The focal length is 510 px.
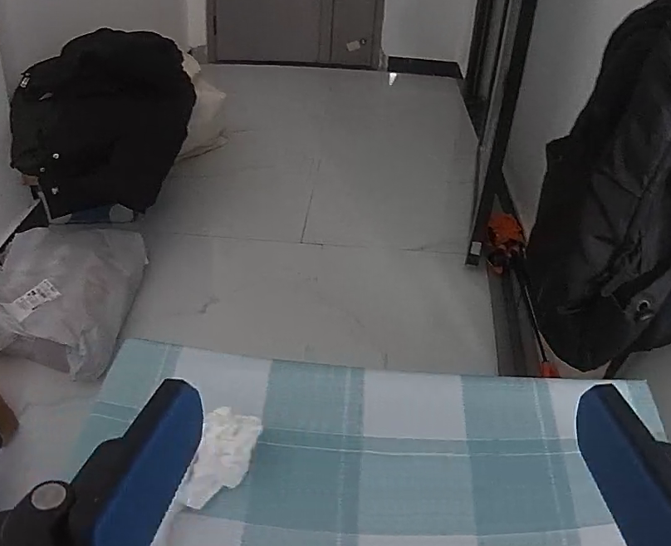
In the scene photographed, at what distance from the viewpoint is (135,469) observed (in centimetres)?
8.0

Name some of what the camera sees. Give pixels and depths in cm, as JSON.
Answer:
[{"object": "teal-and-white checked tablecloth", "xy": [387, 519], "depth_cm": 29.6}, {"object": "crumpled white tissue paper", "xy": [221, 457], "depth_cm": 29.6}]

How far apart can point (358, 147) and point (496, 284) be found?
2.440ft

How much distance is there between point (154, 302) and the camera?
104.2 cm

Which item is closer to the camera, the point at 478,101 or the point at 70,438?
the point at 70,438

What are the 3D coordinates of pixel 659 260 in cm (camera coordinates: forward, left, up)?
(43.9, -32.2, 1.0)

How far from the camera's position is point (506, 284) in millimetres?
1081

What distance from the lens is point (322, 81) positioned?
2.125 metres

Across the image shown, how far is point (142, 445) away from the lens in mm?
86

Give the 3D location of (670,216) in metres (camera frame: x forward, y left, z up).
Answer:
(0.416, -0.322, 0.053)

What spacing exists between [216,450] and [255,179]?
1.211 m

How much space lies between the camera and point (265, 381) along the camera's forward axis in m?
0.377

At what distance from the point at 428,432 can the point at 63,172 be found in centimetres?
88.6

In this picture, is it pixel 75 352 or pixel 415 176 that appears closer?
pixel 75 352

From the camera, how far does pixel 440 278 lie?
114.0 cm

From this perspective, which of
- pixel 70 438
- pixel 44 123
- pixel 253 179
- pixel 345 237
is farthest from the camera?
pixel 253 179

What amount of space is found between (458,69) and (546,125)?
1.401m

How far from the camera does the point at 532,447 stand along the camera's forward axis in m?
0.333
